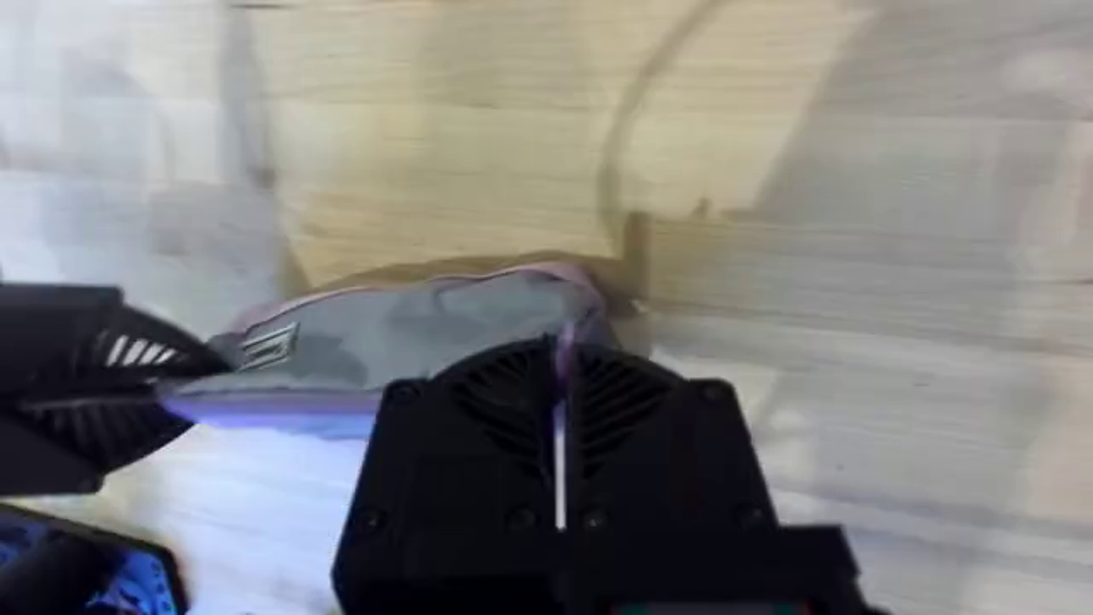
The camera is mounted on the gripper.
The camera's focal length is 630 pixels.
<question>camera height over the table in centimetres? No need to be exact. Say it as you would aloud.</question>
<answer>Twenty-eight centimetres.</answer>
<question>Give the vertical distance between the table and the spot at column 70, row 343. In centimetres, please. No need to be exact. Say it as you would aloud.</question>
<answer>Eleven centimetres.</answer>
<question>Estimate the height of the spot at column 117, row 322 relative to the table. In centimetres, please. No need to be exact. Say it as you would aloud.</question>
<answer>Ten centimetres.</answer>
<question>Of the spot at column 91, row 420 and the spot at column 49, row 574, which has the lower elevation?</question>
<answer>The spot at column 49, row 574.</answer>
